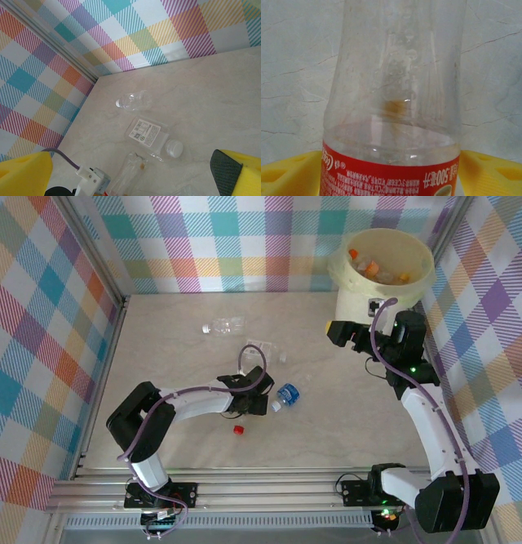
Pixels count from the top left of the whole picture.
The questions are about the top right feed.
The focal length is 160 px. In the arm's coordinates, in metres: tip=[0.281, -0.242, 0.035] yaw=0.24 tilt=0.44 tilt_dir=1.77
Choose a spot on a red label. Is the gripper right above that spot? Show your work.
Red label: pixel (387, 177)
Going straight down, the gripper lands at: (390, 159)
Error right in the image ≈ -0.001 m
Error up in the image ≈ 0.008 m, after correcting for the viewing angle (in raw pixels, the point is below the landing spot)
Image right, in the arm's axes = (cos(yaw), sin(yaw)) = (cos(0.24), sin(0.24)) = (0.971, 0.238)
Image up, in the arm's axes = (-sin(yaw), cos(yaw)) = (-0.238, 0.971)
Move = error right × image right + error up × image up = -0.001 × (0.971, 0.238) + 0.008 × (-0.238, 0.971) = (-0.003, 0.008) m
Target = tip + move = (0.281, -0.242) + (-0.003, 0.008) = (0.278, -0.234) m
Distance to move = √((-0.003)² + 0.008²) = 0.009 m
Lined up (within 0.02 m)? 0.009 < 0.02, so yes
